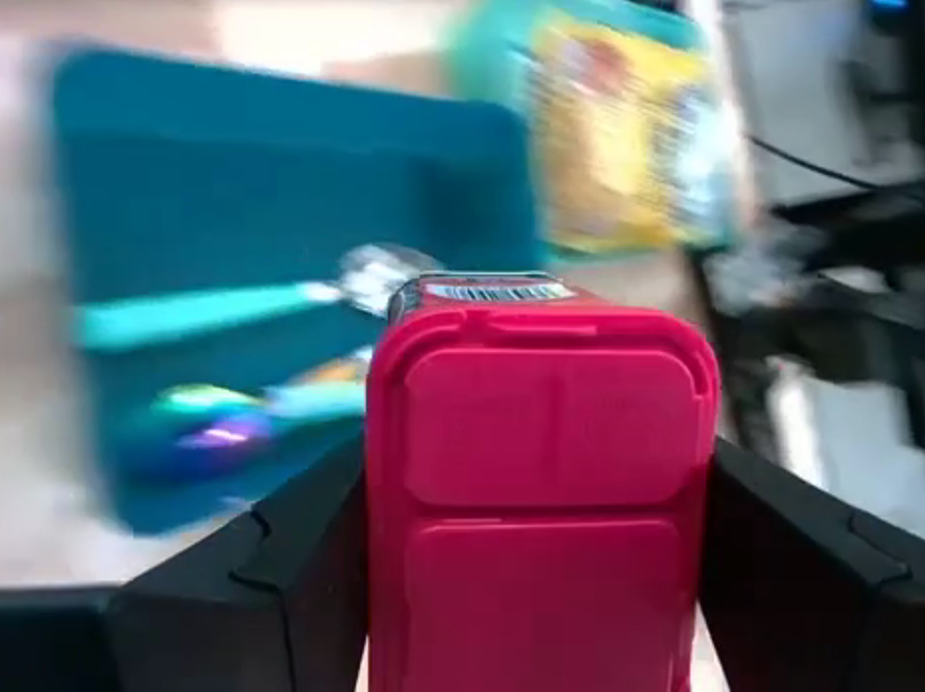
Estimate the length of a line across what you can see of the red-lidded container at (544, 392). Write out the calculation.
True size ~ 4.3 cm
Edge pixels: (369, 482), (705, 482)
Size in the image = 705 - 369 = 336 px
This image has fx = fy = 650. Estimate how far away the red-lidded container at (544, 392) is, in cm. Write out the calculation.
Distance from the camera = focal length * true size / size in the image = 650 * 4.3 / 336 = 8.3 cm
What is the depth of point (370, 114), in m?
0.349
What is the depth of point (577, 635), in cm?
8.3
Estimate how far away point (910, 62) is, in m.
0.864
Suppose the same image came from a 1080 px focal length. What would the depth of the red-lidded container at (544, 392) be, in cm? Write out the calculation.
Distance from the camera = focal length * true size / size in the image = 1080 * 4.3 / 336 = 13.8 cm
